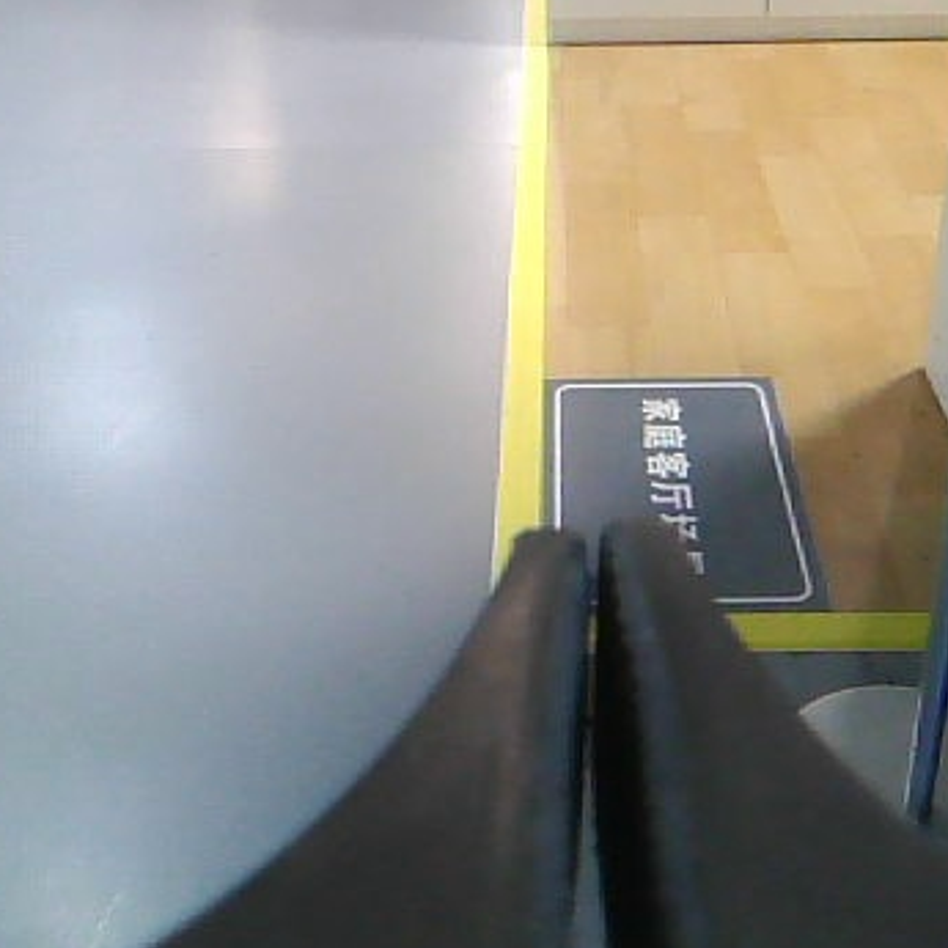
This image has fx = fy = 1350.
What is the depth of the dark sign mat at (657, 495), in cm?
156.3
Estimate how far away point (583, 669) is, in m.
0.09
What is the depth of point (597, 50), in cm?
289.2
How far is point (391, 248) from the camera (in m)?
2.10
